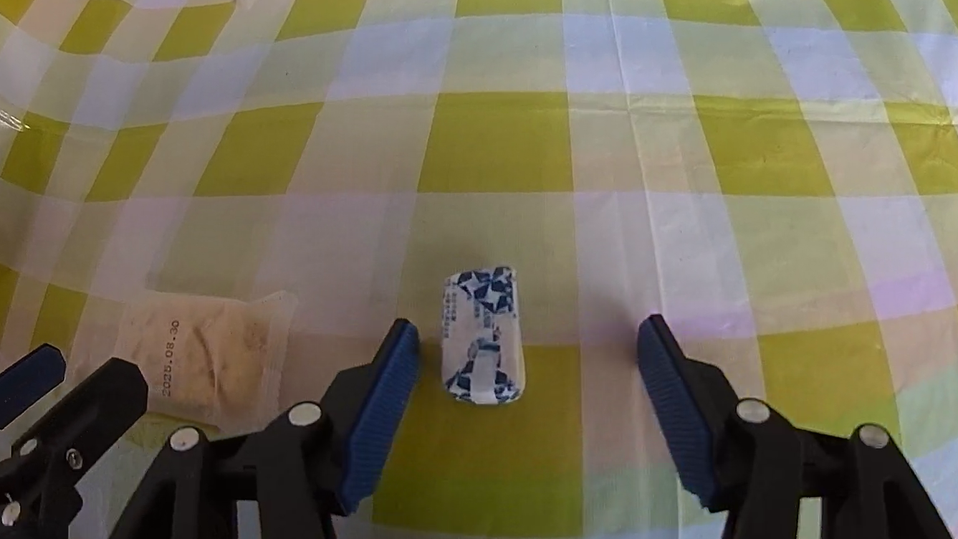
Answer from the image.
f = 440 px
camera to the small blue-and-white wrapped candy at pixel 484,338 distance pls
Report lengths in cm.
11.1 cm or so.

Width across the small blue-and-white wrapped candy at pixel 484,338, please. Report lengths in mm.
That'd be about 21 mm.

